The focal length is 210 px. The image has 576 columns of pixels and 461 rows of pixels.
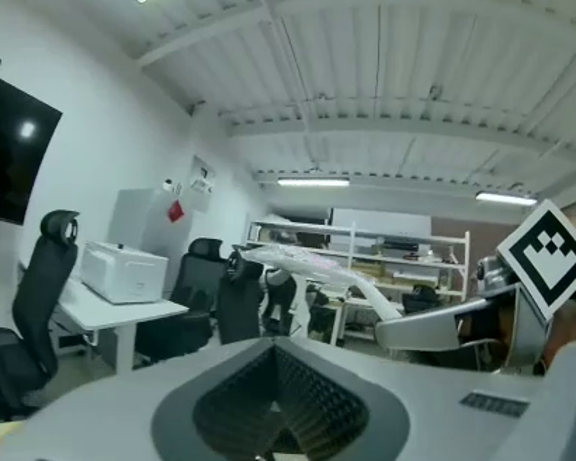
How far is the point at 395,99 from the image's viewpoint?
7.726 ft

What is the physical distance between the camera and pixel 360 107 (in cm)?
265.4

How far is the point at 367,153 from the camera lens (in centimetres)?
378.5

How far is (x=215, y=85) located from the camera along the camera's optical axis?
253.0 centimetres

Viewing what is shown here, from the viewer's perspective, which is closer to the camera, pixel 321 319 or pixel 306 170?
pixel 321 319

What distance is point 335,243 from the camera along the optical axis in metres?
5.410

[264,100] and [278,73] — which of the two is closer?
[278,73]

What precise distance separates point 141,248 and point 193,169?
5.336 ft

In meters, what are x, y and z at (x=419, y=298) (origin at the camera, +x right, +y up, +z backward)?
(1.822, -0.938, -2.621)

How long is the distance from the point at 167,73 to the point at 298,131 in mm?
2114

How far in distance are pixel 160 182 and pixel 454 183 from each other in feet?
18.717

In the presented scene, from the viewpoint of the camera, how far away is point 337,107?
273.6cm

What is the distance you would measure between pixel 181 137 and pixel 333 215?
13.445ft

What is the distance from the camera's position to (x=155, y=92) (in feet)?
7.130

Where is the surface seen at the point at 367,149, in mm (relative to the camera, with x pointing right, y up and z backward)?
(1470, 1484, -3658)

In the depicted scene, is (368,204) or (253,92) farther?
(368,204)

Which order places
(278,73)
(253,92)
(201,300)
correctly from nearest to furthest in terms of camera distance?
(201,300)
(278,73)
(253,92)

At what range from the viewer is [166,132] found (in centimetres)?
248.8

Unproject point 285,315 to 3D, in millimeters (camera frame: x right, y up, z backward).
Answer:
(-20, -1084, -2584)

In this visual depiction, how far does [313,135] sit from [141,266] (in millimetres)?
3130

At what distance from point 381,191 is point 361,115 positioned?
2575 millimetres

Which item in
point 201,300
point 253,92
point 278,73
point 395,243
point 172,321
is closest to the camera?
point 172,321

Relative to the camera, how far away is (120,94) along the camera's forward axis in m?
1.718
